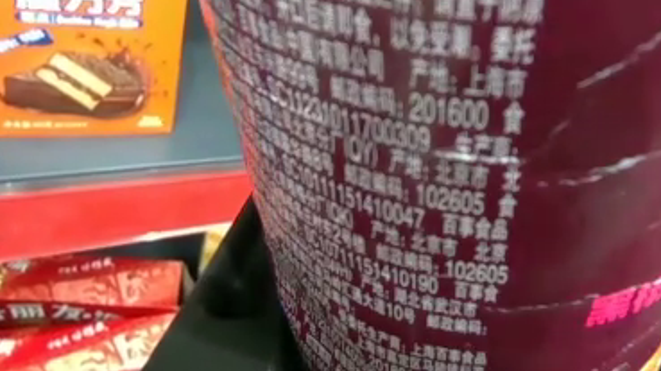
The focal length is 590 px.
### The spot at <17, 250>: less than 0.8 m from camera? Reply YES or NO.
YES

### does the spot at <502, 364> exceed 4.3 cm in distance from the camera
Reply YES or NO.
YES

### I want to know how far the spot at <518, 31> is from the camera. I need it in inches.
roughly 1.6 in

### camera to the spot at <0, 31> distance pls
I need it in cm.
roughly 30.9 cm

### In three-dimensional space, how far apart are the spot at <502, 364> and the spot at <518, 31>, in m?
roughly 0.040 m

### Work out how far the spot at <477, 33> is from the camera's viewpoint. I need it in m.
roughly 0.042 m

